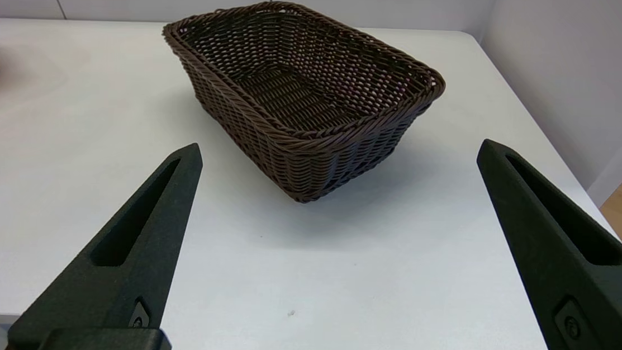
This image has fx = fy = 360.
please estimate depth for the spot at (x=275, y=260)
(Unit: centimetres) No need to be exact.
28 centimeters.
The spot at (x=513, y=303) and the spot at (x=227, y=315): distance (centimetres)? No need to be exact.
Approximately 20 centimeters.
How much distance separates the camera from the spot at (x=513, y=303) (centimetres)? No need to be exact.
It's roughly 26 centimeters from the lens.
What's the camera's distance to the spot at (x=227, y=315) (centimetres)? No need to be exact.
Its depth is about 25 centimeters.
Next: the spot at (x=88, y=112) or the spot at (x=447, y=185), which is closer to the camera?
The spot at (x=447, y=185) sits closer.
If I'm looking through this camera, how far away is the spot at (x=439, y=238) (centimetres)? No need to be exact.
30 centimeters.
